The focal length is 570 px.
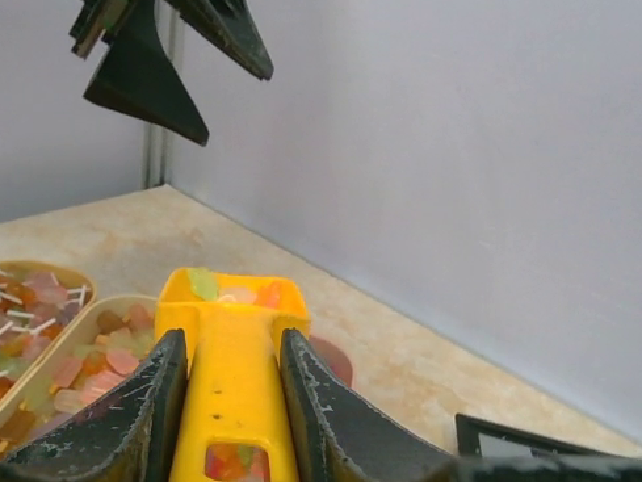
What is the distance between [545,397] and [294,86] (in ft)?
1.292

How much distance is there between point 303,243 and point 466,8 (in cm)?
29.2

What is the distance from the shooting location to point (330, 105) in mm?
607

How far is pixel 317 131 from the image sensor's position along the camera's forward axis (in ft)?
2.045

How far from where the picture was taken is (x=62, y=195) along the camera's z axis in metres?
0.688

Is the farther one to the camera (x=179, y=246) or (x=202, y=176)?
(x=202, y=176)

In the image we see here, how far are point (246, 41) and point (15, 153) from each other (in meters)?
0.437

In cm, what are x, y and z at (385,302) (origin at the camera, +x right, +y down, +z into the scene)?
(6.7, 6.6, 61.7)

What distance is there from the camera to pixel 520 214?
51.9 centimetres

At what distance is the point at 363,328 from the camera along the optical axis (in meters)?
0.541

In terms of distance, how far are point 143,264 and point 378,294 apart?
0.823ft

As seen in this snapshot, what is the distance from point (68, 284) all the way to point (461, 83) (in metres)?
0.380

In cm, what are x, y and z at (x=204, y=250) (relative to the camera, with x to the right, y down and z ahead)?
(-12.9, 1.0, 61.5)

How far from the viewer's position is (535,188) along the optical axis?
0.508 m

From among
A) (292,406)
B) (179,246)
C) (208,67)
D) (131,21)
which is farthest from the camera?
(208,67)

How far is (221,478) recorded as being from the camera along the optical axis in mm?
92

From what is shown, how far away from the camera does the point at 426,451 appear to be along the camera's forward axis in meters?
0.080

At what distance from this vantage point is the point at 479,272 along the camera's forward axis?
21.81 inches

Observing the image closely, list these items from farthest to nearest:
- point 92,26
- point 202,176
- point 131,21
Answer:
point 202,176 > point 131,21 > point 92,26

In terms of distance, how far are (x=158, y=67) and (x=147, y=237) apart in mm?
297

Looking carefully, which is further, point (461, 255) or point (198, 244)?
point (198, 244)

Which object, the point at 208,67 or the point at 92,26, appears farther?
the point at 208,67

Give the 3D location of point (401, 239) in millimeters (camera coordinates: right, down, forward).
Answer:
(80, -1, 594)
